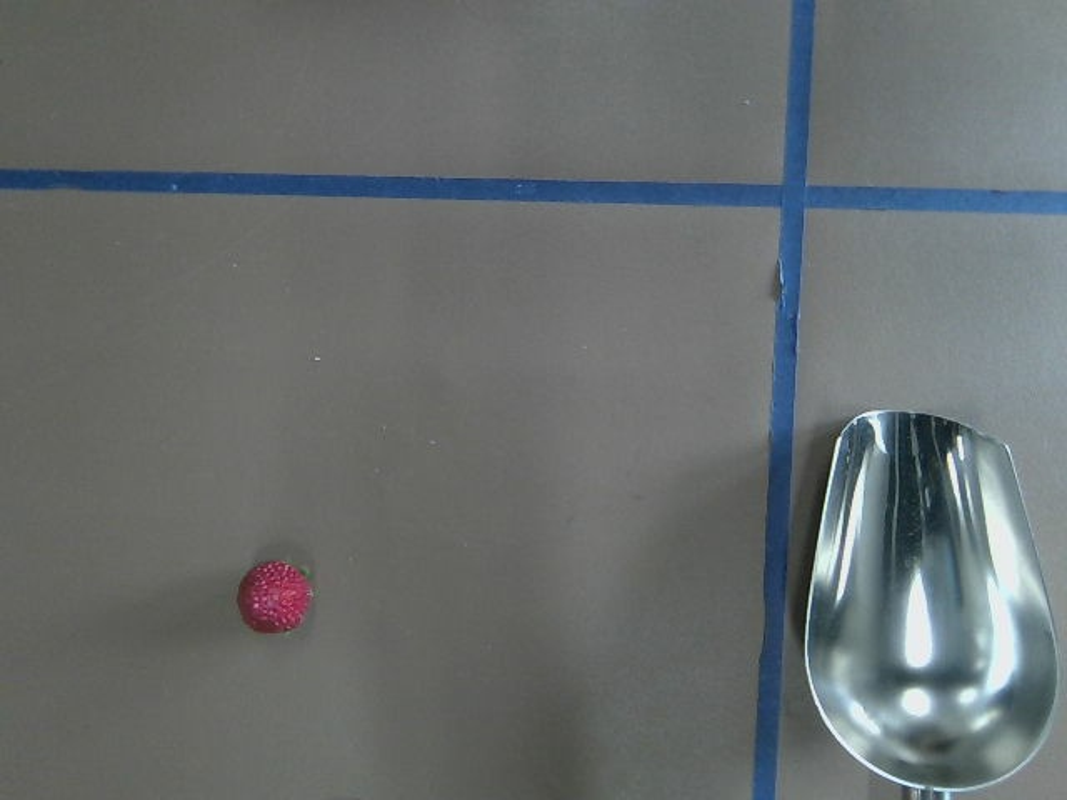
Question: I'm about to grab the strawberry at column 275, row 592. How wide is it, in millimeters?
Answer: About 30 millimeters across.

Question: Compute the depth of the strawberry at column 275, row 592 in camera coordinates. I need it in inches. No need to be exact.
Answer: 13 inches.

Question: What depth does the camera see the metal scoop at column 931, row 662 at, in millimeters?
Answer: Roughly 325 millimeters.

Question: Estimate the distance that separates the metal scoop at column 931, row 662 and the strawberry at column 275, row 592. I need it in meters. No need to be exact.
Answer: 0.28 meters

